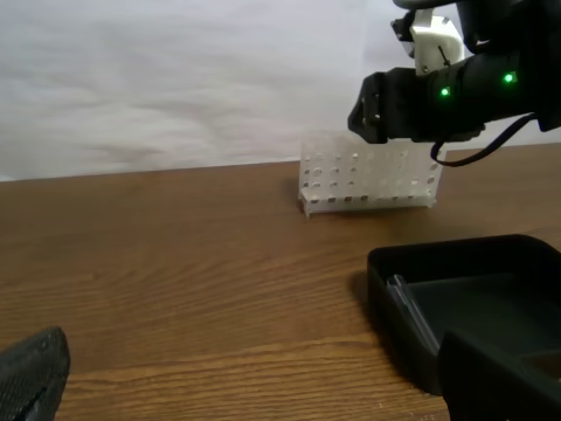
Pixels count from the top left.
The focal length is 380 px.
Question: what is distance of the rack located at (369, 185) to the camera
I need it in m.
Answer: 0.501m

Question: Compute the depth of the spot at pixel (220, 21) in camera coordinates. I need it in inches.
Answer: 20.7in

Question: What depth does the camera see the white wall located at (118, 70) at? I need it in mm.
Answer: 525mm

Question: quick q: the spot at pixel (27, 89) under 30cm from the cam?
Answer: no

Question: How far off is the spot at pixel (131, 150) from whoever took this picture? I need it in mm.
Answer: 586mm

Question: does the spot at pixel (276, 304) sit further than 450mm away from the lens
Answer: no

